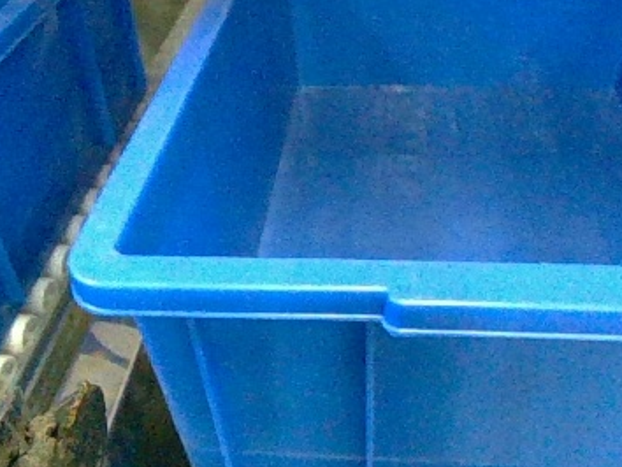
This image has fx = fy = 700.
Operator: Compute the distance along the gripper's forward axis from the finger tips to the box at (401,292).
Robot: approx. 11.2 cm
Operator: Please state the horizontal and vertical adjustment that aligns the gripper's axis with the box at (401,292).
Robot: right 0.9 cm, then down 5.2 cm
